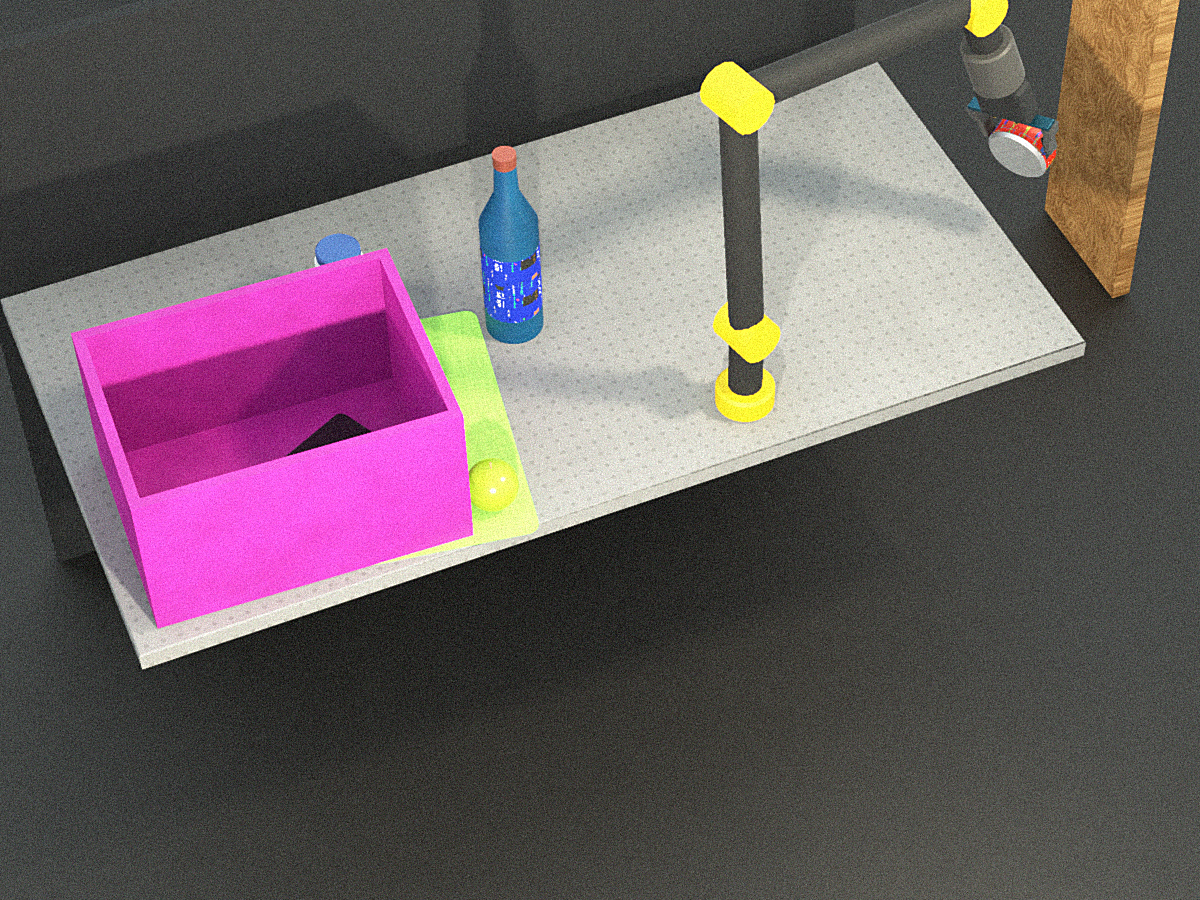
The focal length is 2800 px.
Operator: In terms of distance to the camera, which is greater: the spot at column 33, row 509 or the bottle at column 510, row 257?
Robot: spot at column 33, row 509
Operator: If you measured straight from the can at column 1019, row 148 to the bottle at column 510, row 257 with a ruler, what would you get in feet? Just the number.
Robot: 2.2
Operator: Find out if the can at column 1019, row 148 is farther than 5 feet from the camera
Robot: yes
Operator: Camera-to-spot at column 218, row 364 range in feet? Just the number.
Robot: 11.4
